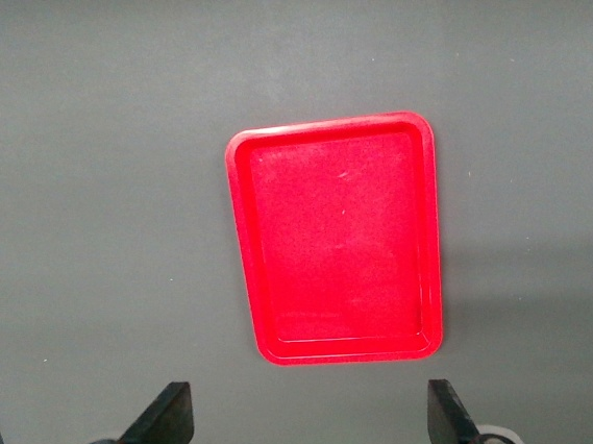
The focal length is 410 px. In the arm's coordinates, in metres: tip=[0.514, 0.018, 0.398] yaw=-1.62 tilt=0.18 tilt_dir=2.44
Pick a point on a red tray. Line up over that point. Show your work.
Red tray: pixel (335, 200)
Spot straight below the gripper: (360, 233)
Error right in the picture ≈ -0.034 m
Error up in the picture ≈ 0.045 m
Picture right, in the arm's axes = (cos(yaw), sin(yaw)) = (cos(-1.62), sin(-1.62)) = (-0.049, -0.999)
Picture up, in the arm's axes = (-sin(yaw), cos(yaw)) = (0.999, -0.049)
Move = error right × picture right + error up × picture up = -0.034 × (-0.049, -0.999) + 0.045 × (0.999, -0.049) = (0.047, 0.032) m
New position = tip + move = (0.514, 0.018) + (0.047, 0.032) = (0.561, 0.050) m
Distance to move = √(0.047² + 0.032²) = 0.057 m
Lined up before moving (within 0.02 m)? 0.057 ≥ 0.02, so no
